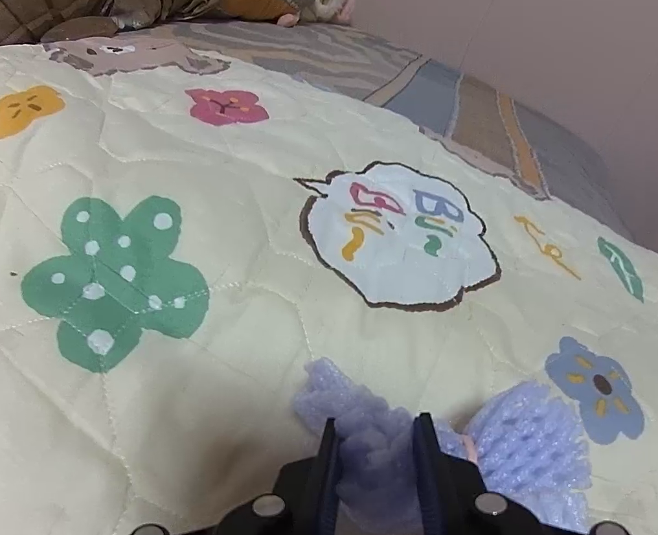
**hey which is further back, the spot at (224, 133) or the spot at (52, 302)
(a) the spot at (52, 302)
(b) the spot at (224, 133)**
(b) the spot at (224, 133)

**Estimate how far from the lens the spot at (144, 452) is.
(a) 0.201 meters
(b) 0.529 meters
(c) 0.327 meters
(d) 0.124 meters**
(d) 0.124 meters

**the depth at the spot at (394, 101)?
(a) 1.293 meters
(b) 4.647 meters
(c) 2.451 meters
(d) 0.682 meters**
(d) 0.682 meters

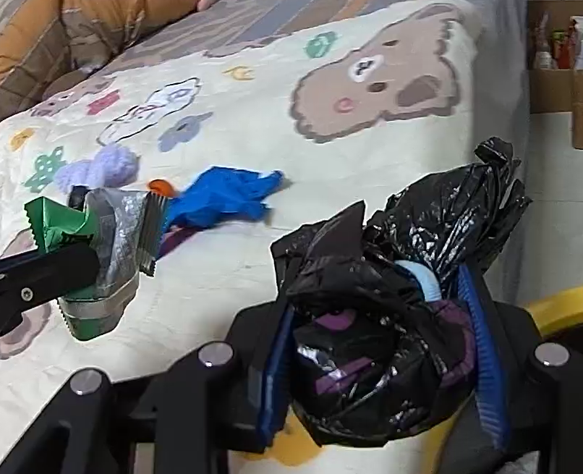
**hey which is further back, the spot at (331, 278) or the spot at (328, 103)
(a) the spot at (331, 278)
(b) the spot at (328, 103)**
(b) the spot at (328, 103)

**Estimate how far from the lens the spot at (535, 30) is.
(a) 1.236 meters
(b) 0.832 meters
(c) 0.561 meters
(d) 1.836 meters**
(a) 1.236 meters

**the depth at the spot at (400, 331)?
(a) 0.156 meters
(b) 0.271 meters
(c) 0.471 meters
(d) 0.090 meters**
(d) 0.090 meters

